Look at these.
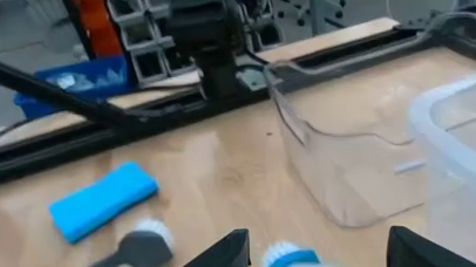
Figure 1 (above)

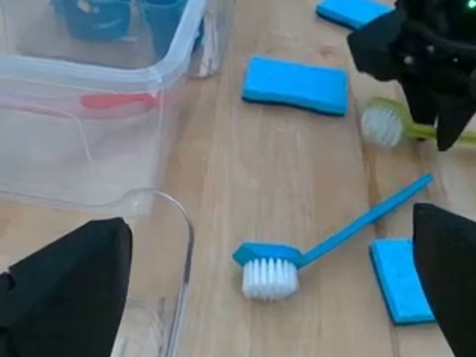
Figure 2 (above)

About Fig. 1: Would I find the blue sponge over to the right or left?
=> left
